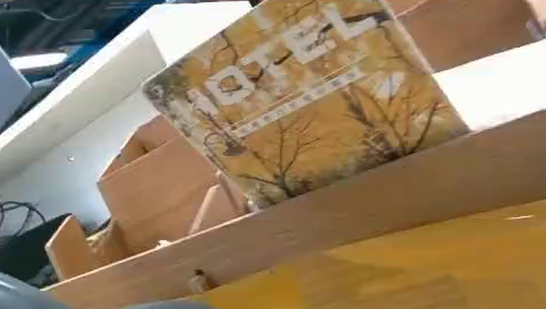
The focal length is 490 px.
Is it the spot at (259, 113) or the spot at (232, 254) that's closer to the camera?
the spot at (259, 113)

What's the camera depth reading for the spot at (163, 166)?
approx. 21 cm

Camera distance of the spot at (335, 87)?
approx. 10 cm

what depth is the spot at (335, 29) at
approx. 9 cm

